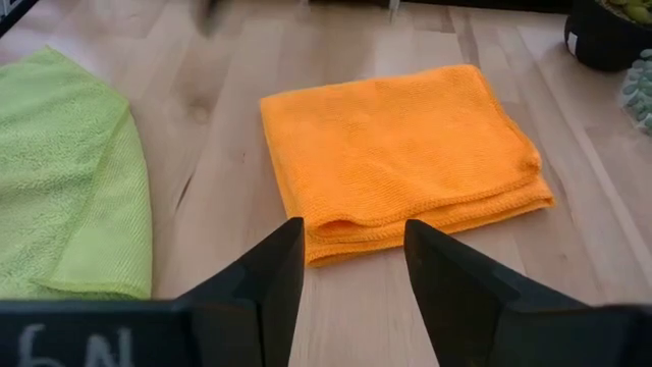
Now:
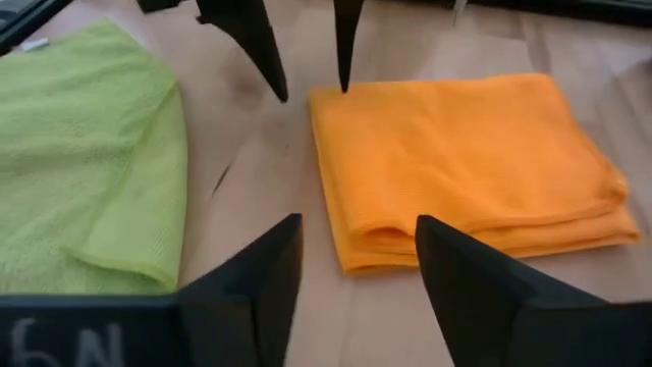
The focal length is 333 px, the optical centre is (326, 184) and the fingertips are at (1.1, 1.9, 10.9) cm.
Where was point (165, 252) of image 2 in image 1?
[137, 269]
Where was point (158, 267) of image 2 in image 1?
[132, 284]
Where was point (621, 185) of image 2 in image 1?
[535, 157]
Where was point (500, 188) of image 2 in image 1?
[437, 172]
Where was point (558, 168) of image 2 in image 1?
[486, 149]
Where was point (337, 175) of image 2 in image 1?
[291, 177]
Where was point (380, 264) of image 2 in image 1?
[337, 253]
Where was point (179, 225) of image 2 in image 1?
[148, 242]
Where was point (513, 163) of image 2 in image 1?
[448, 148]
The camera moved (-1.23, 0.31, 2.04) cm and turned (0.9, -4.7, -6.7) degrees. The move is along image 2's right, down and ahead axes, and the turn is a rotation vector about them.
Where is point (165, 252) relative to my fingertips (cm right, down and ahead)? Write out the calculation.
Match in image 1: (137, 269)
Lens distortion: small
Corrected for the turn = (137, 269) rotated by (-0.9, 4.7, 6.7) degrees = (163, 251)
Shift in x = 163 − 165 = -2 px, too small to triangulate
Depth ≈ 17.6 cm
Right of the camera = (x − centre x) × depth / focal length = (165 − 326) × 17.6 / 333 = -8.5 cm
Down from the camera = (y − centre y) × depth / focal length = (252 − 184) × 17.6 / 333 = 3.6 cm
Offset = (right, down, depth) − fingertips = (-8.5, 3.6, 17.6) − (1.1, 1.9, 10.9) = (-9.6, 1.7, 6.7) cm
Between the fingers? no
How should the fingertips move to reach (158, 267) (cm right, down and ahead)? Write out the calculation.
Match in image 1: (132, 284)
Lens distortion: small
Corrected for the turn = (132, 284) rotated by (-0.9, 4.7, 6.7) degrees = (156, 264)
Shift in y = 264 − 267 = -3 px, too small to triangulate
Depth ≈ 16.9 cm
Right of the camera = (x − centre x) × depth / focal length = (158 − 326) × 16.9 / 333 = -8.5 cm
Down from the camera = (y − centre y) × depth / focal length = (267 − 184) × 16.9 / 333 = 4.2 cm
Offset = (right, down, depth) − fingertips = (-8.5, 4.2, 16.9) − (1.1, 1.9, 10.9) = (-9.6, 2.3, 6.0) cm
Between the fingers? no
